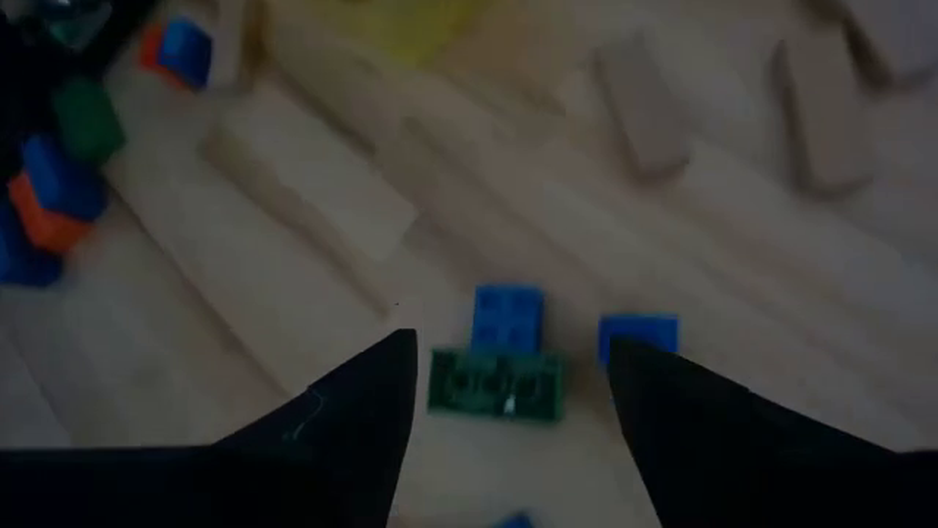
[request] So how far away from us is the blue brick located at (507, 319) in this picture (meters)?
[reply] 0.233 m
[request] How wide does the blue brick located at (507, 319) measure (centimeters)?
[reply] 3.4 cm
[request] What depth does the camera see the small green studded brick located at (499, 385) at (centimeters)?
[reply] 22.7 cm
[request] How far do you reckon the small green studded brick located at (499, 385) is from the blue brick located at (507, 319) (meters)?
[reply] 0.032 m
